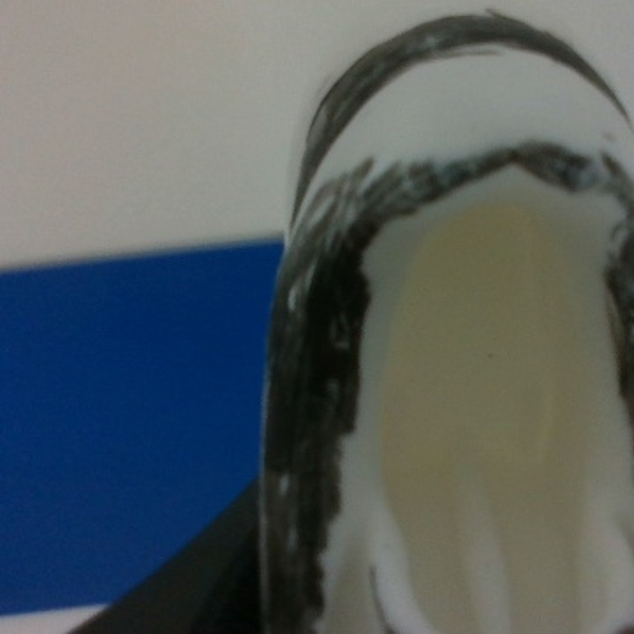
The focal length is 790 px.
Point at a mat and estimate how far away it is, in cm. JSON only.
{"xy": [53, 432], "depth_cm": 21.5}
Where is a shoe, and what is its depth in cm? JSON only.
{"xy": [486, 335], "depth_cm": 7.8}
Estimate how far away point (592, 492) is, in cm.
7.8
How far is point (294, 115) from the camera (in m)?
0.21
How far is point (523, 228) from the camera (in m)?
0.07
